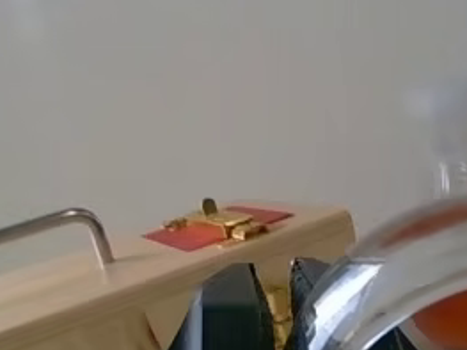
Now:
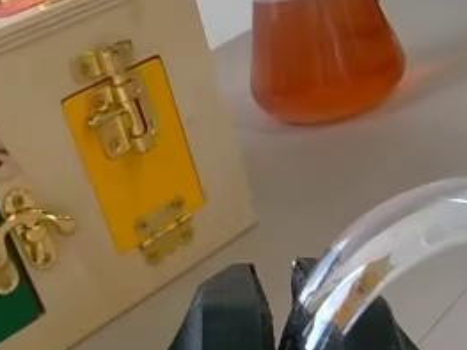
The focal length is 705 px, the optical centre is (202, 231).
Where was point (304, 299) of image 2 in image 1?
on the gripper
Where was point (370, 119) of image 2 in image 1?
out of view
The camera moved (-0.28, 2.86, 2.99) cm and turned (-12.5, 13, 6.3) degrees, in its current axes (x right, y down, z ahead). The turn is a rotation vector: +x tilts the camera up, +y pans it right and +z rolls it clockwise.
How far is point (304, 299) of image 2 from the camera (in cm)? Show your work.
Match in image 1: it moves with the camera, so can't triangulate
Depth ~ 7.8 cm
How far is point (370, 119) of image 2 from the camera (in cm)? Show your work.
Match in image 1: out of view, so can't triangulate
Depth ~ 42.2 cm
